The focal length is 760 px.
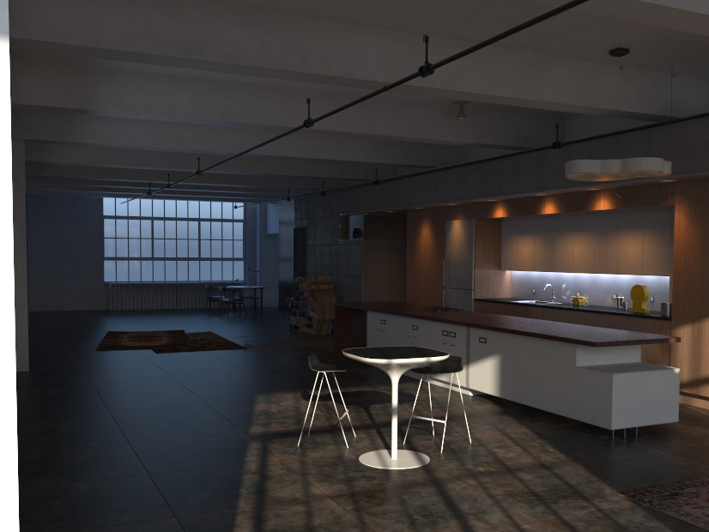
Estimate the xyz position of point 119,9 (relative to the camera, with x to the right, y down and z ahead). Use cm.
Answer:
(-193, -211, 646)

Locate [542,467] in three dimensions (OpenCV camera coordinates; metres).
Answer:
(1.59, 1.71, 6.32)

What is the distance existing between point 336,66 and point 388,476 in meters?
3.79

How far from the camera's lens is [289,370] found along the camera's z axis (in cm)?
1178

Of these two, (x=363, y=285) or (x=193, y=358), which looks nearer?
(x=193, y=358)

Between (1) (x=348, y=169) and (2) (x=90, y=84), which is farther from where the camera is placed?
(1) (x=348, y=169)

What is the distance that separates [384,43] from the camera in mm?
7449

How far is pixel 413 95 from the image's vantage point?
10458mm

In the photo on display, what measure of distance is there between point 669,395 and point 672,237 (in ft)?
10.1

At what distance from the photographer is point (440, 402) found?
921cm

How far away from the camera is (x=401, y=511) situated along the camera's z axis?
522cm

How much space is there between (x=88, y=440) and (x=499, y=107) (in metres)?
7.26

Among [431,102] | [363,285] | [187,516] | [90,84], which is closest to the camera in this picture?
[187,516]

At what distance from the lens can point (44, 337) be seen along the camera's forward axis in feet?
53.5

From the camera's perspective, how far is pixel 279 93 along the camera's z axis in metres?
10.1

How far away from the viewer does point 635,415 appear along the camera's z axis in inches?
289

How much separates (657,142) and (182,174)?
473 inches

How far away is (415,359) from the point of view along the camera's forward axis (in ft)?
20.3

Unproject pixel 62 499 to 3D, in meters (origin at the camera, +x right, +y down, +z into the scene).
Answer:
(-2.11, 1.70, 5.53)

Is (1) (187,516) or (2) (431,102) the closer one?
(1) (187,516)

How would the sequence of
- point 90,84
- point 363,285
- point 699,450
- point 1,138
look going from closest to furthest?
point 1,138, point 699,450, point 90,84, point 363,285

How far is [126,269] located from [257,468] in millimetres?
19782

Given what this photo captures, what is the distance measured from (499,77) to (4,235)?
7.63 m
